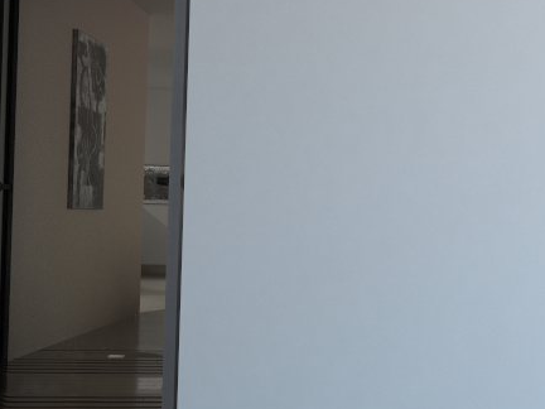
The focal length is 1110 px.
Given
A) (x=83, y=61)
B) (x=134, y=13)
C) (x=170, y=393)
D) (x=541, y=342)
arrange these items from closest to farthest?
1. (x=541, y=342)
2. (x=170, y=393)
3. (x=83, y=61)
4. (x=134, y=13)

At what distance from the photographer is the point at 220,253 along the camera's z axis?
3.27 metres

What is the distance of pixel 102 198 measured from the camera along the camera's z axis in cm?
815

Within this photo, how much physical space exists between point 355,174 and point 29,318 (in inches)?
155

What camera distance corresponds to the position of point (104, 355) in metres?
6.71

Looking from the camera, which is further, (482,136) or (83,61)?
(83,61)

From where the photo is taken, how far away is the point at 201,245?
3.28m

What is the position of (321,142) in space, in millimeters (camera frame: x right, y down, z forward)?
(144, -182, 3244)

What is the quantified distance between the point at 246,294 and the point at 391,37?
861 millimetres

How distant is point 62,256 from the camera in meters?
7.34

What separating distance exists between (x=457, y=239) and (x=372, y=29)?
0.66 meters

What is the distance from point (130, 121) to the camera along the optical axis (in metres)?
9.03

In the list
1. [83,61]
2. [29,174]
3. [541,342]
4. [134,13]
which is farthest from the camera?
[134,13]

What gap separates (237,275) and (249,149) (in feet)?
1.21

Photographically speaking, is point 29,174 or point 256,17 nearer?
point 256,17

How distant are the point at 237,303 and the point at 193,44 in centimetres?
76

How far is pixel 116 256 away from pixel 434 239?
5767 millimetres

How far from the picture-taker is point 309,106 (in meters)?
3.25

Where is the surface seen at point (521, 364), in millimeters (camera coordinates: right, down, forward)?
(725, 466, 3174)

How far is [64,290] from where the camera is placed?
7.42 meters

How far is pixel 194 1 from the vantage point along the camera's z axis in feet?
10.8

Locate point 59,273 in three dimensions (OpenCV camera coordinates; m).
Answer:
(-1.34, 0.44, 7.30)
